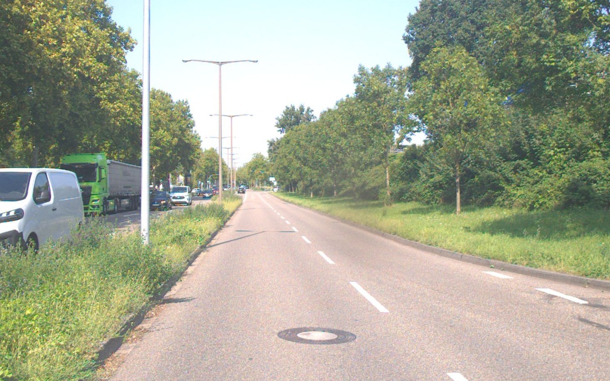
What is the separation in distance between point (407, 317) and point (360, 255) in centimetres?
911

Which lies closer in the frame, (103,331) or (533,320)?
(103,331)

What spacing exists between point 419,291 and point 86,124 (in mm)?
32982

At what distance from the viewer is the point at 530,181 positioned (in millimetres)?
30790

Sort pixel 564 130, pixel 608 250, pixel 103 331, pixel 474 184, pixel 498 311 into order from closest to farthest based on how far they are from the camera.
pixel 103 331 < pixel 498 311 < pixel 608 250 < pixel 564 130 < pixel 474 184

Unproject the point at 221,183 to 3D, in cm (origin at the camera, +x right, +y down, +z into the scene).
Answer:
(-590, -46, 4686)

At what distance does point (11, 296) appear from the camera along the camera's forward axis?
7145 millimetres

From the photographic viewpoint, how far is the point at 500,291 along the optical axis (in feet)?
37.8

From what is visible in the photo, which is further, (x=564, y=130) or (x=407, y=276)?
(x=564, y=130)

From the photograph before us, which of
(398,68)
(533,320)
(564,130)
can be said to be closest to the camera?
(533,320)

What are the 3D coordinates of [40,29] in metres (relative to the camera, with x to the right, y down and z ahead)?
(-10.44, -6.07, 26.01)

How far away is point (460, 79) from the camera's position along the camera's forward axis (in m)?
29.7

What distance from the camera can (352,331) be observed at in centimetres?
787

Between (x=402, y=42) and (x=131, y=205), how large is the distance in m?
23.8

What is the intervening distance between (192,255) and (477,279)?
591 cm

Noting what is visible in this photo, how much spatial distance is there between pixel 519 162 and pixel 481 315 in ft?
78.9

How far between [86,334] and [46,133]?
3496 cm

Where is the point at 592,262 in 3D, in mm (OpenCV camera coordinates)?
(5609, 1338, 13319)

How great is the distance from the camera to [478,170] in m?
36.3

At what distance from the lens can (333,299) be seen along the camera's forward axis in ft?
33.0

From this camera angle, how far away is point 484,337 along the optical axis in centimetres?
770

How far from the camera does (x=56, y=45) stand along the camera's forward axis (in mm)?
27363
